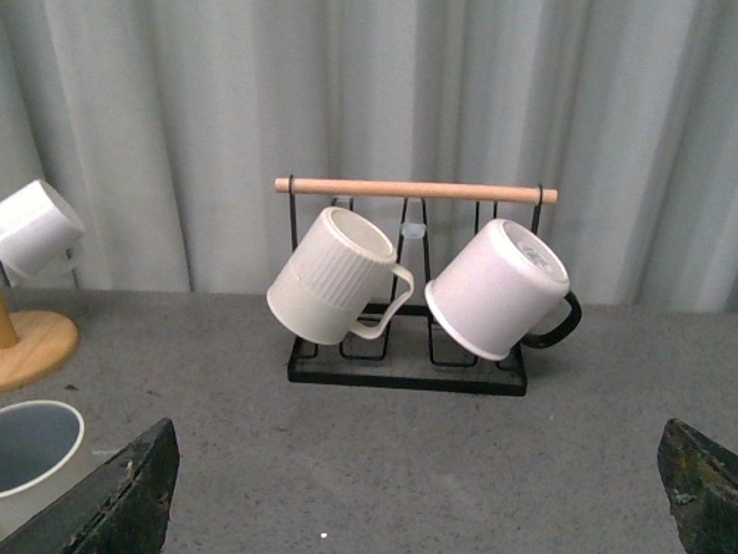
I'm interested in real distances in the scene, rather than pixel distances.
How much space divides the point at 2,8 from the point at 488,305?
0.545 metres

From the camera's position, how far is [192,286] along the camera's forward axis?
0.720 m

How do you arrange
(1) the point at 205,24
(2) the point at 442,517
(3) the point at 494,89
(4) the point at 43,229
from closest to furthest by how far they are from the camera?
(2) the point at 442,517
(4) the point at 43,229
(1) the point at 205,24
(3) the point at 494,89

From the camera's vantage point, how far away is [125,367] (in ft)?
1.884

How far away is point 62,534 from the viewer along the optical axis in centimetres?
6.8

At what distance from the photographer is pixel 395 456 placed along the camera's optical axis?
0.472m

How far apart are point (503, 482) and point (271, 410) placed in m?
0.208

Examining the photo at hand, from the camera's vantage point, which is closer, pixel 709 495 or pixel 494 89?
pixel 709 495

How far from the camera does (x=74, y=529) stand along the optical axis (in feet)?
0.226

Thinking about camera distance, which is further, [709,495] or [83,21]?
[83,21]

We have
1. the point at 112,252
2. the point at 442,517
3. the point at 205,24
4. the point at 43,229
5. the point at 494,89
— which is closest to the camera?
the point at 442,517

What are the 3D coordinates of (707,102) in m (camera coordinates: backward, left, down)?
(-0.616, -0.350, -0.180)

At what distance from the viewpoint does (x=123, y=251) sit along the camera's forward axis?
26.73 inches

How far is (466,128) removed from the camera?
0.645 m

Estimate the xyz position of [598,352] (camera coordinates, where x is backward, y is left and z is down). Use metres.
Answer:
(-0.606, -0.237, 0.079)

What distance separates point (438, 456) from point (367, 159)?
32.6 centimetres

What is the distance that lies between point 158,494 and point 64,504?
0.017 meters

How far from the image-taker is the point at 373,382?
1.803 feet

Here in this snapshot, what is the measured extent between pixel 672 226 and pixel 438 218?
0.977 ft

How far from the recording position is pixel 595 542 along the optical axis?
0.400 metres

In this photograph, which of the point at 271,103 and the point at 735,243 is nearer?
the point at 271,103

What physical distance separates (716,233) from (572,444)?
0.330m

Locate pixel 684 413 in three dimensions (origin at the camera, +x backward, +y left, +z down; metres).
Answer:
(-0.522, -0.282, 0.122)
